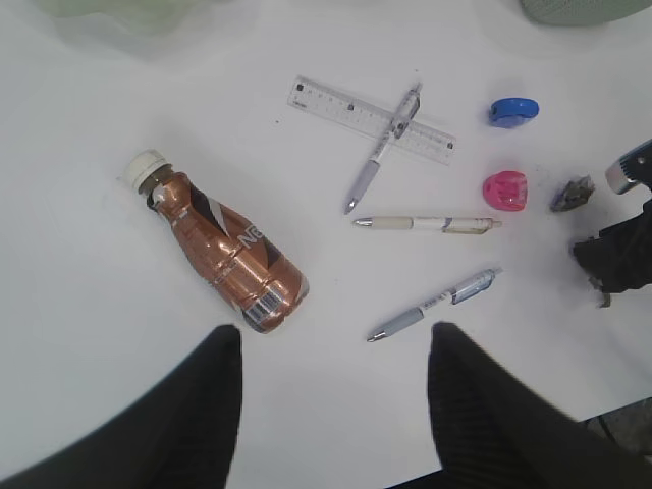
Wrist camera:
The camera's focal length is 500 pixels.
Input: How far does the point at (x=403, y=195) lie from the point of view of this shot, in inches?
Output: about 18.4 in
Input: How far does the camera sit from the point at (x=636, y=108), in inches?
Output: about 21.5 in
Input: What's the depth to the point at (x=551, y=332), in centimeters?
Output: about 48.8 cm
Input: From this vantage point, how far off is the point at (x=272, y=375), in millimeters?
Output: about 420 mm
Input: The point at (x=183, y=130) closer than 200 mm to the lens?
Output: no
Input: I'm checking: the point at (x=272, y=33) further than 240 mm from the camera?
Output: yes
